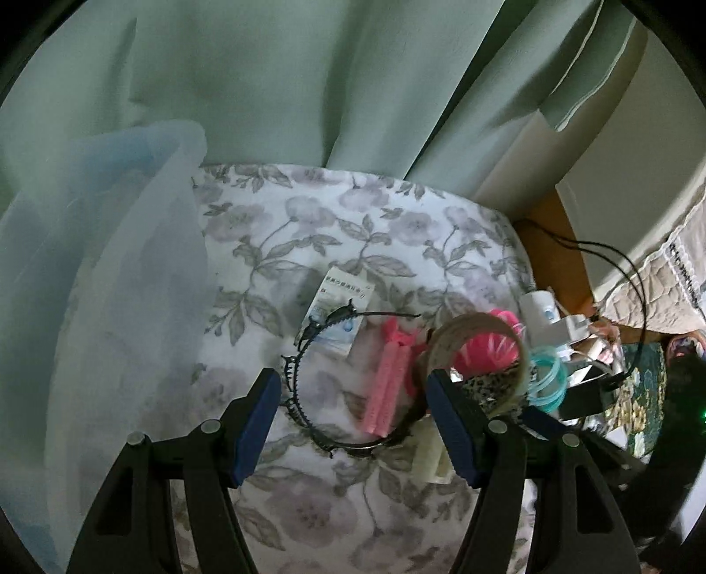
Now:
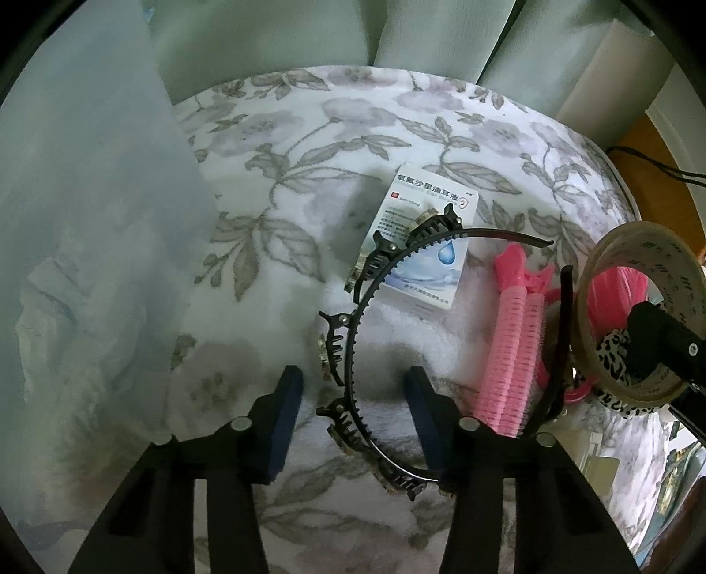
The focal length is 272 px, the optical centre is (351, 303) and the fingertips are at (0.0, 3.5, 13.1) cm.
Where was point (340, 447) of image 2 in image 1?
[291, 422]
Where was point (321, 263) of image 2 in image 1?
[280, 326]
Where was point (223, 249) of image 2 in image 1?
[222, 312]
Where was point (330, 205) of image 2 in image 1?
[286, 289]
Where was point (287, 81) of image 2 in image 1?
[261, 174]
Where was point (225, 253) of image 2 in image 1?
[223, 315]
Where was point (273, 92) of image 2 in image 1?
[250, 182]
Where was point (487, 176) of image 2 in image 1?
[391, 265]
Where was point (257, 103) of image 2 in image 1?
[239, 193]
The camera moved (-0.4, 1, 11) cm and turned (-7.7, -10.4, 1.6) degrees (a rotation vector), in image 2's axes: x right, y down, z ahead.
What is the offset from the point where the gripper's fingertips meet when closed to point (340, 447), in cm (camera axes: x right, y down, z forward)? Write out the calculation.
Match in image 1: (291, 422)
Lens distortion: too large to triangulate
Depth by eye ~ 9.4 cm
Right of the camera ~ -0.4 cm
Down from the camera ~ 5.5 cm
From the fingertips = (right, down, depth) - fingertips = (-0.4, 5.5, 9.4) - (0.0, 3.5, 13.1) = (-0.4, 2.0, -3.7) cm
If I closed now, would that point be between the fingertips? maybe
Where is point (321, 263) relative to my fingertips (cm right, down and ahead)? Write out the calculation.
Match in image 1: (280, 326)
Lens distortion: too large to triangulate
Depth by eye ~ 13.8 cm
Right of the camera = (x - centre x) * depth / focal length = (321 - 351) * 13.8 / 272 = -1.5 cm
Down from the camera = (y - centre y) * depth / focal length = (263 - 303) * 13.8 / 272 = -2.0 cm
From the fingertips = (right, down, depth) - fingertips = (-1.5, -2.0, 13.8) - (0.0, 3.5, 13.1) = (-1.5, -5.5, 0.7) cm
If I closed now, would that point be between the fingertips? no
